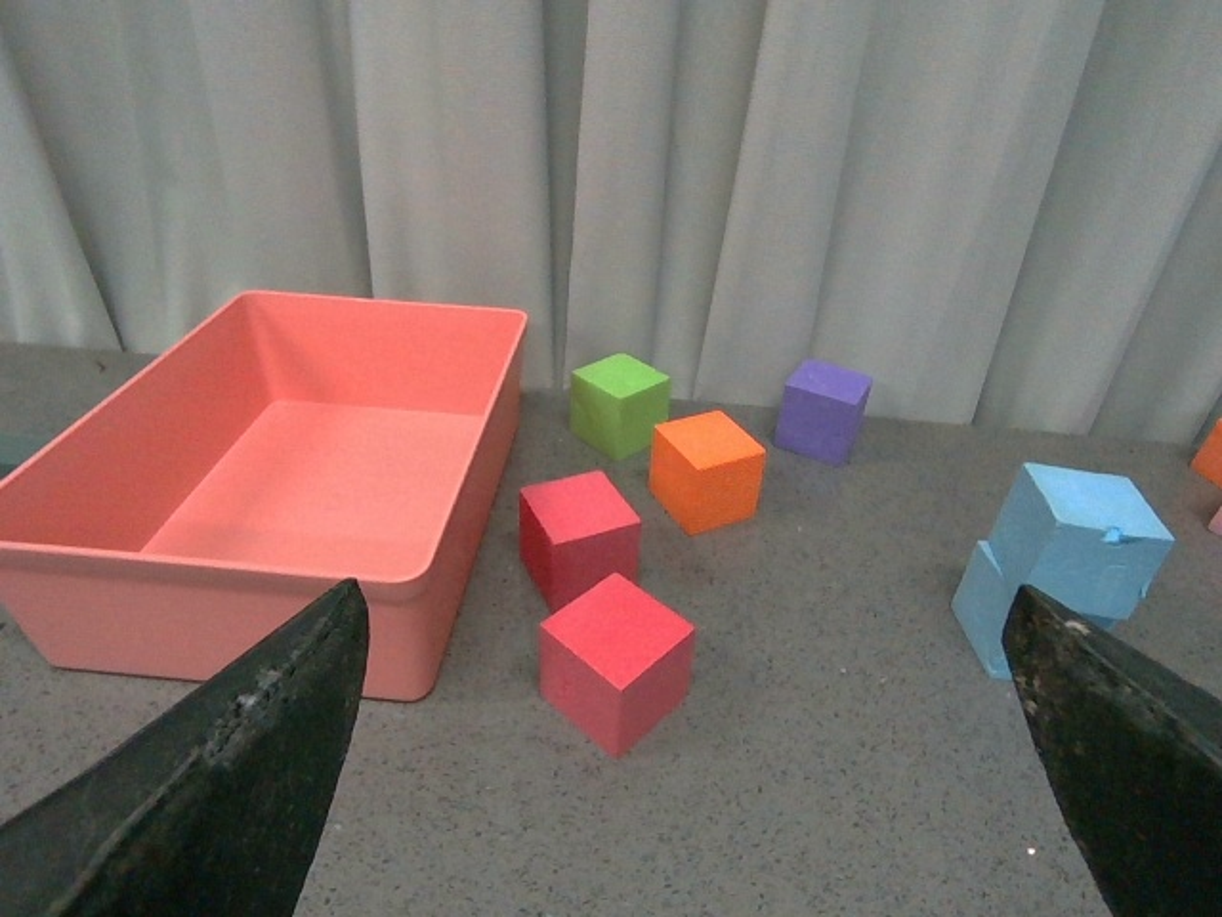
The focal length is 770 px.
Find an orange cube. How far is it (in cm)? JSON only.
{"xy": [707, 467], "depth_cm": 52.6}
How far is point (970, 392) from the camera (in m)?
0.708
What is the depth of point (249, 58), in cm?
59.1
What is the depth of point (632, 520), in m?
0.473
